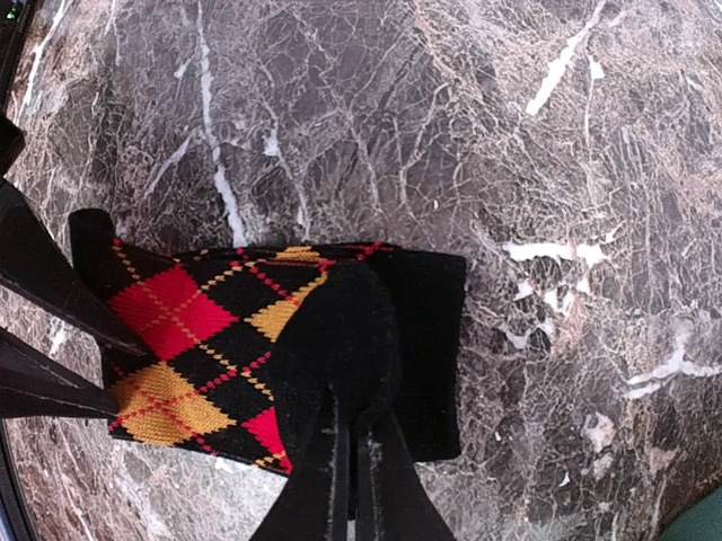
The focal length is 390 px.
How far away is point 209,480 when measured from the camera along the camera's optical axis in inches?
5.59

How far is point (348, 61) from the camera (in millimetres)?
143

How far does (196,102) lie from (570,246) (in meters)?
0.167

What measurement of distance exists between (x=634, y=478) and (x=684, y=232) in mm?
100

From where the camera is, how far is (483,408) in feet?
0.409

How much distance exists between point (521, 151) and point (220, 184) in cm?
11.8

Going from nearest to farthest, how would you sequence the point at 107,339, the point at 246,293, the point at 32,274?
the point at 32,274
the point at 107,339
the point at 246,293

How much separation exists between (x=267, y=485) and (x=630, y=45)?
0.245 m

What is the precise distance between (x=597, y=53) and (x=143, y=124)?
0.690 ft

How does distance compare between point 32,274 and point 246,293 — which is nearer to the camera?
point 32,274

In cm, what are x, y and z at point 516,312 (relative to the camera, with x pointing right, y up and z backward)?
(5.8, -1.4, -12.5)

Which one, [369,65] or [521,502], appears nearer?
[521,502]

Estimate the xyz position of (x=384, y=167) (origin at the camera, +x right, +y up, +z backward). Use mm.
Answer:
(12, 38, -137)

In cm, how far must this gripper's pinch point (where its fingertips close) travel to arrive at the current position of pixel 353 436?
1.4

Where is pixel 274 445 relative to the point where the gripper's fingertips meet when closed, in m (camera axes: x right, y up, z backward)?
(-0.028, -0.032, -0.046)

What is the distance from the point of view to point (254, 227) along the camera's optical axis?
5.71 inches

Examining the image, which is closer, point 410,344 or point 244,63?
point 410,344

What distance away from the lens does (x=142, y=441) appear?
121 mm

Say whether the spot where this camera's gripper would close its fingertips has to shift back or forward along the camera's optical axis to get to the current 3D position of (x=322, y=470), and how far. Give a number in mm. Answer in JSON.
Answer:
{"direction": "back", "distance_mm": 28}

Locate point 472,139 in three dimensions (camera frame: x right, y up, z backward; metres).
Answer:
(0.045, 0.049, -0.132)

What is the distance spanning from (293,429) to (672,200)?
16.1 cm

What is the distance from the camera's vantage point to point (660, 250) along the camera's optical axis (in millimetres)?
115

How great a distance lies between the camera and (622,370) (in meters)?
0.116

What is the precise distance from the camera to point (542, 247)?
125 mm

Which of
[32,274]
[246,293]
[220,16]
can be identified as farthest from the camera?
[220,16]

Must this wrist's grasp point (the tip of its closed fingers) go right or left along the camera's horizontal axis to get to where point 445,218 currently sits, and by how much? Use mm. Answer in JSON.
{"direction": "right", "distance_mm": 32}

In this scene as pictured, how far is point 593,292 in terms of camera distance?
0.120 m
